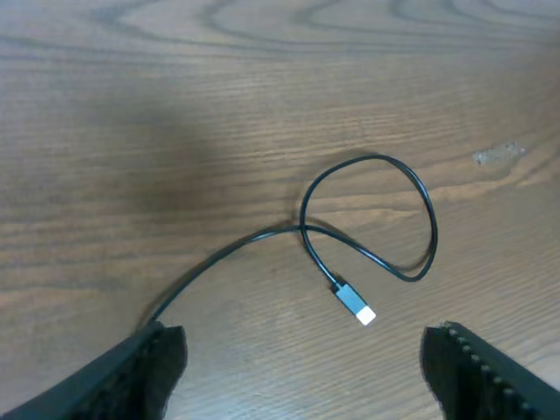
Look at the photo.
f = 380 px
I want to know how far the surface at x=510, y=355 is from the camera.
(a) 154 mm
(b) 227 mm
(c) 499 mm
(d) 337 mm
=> d
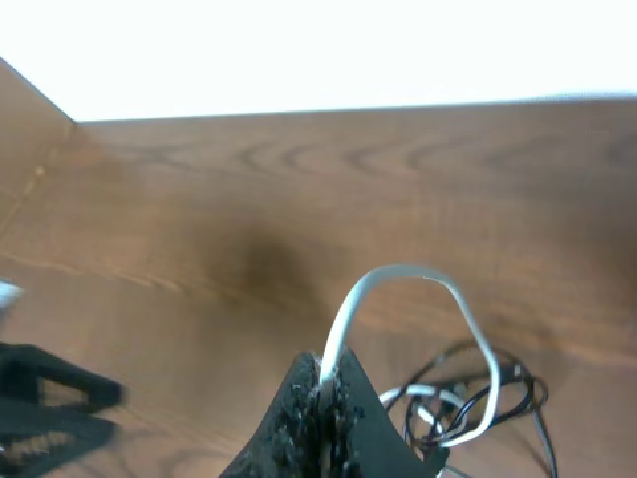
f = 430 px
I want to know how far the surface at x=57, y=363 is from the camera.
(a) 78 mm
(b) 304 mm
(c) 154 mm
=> b
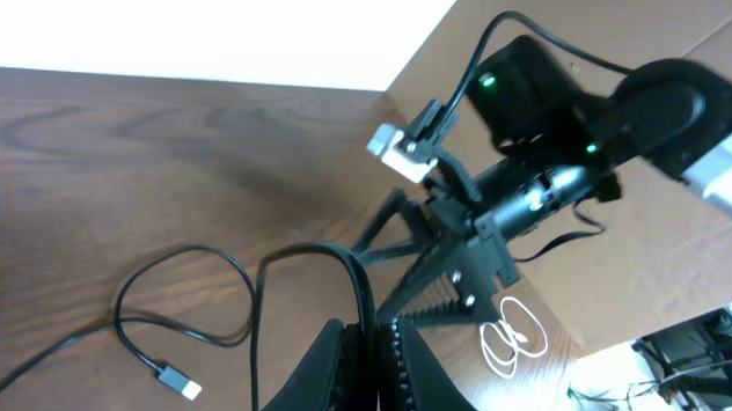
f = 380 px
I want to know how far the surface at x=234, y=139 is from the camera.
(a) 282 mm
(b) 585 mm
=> b
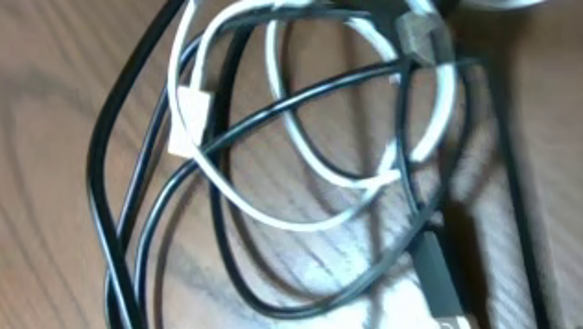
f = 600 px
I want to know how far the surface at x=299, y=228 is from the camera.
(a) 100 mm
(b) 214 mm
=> b
